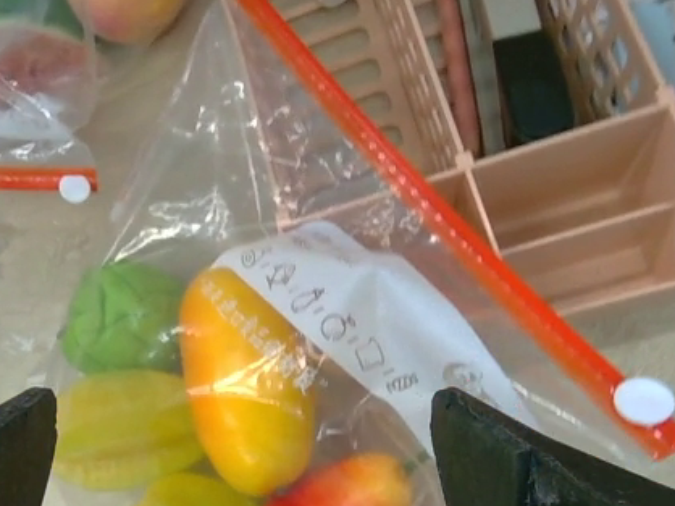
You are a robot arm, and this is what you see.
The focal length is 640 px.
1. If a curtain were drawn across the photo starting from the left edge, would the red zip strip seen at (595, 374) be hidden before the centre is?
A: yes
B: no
B
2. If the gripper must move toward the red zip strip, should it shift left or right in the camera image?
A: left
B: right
B
